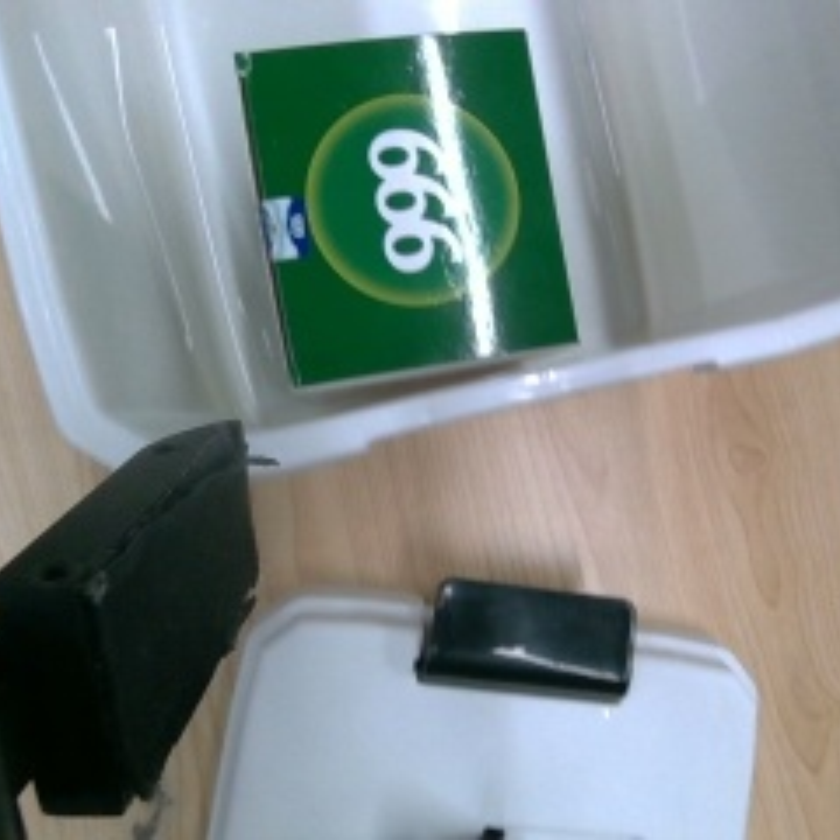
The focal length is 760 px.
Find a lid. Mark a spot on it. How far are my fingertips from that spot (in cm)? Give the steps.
Where the fingertips would meet: at (555, 463), depth: about 11.2 cm
Lid: at (369, 754), depth: about 23.9 cm
Ahead = object depth - fingertip depth = 23.9 - 11.2 = 12.7 cm
Right of the fingertips: about -4.9 cm
Down from the fingertips: about 9.9 cm
Distance = sqrt(ahead^2 + right^2 + down^2) = sqrt(12.7^2 + (-4.9)^2 + 9.9^2) = 16.8 cm
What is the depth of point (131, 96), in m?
0.235
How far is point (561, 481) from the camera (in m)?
0.280
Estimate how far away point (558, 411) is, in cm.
28.0
